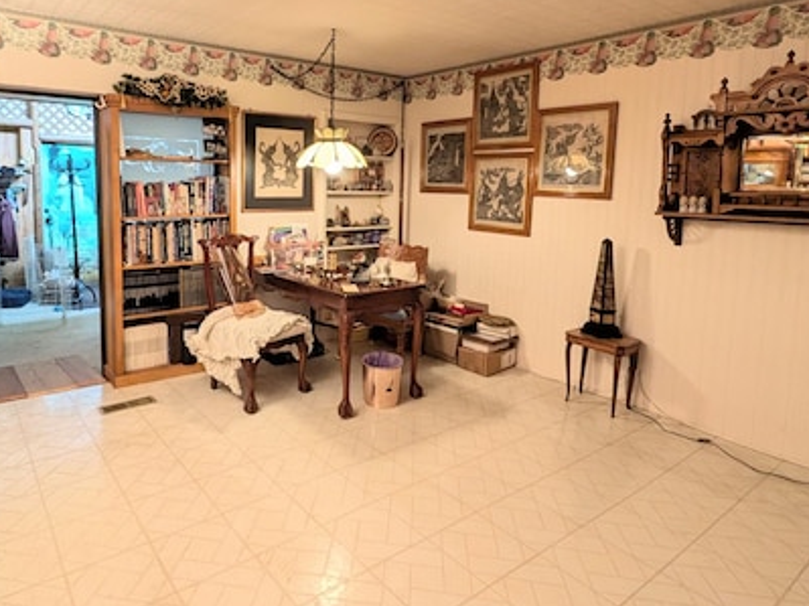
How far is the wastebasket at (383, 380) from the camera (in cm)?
377.5
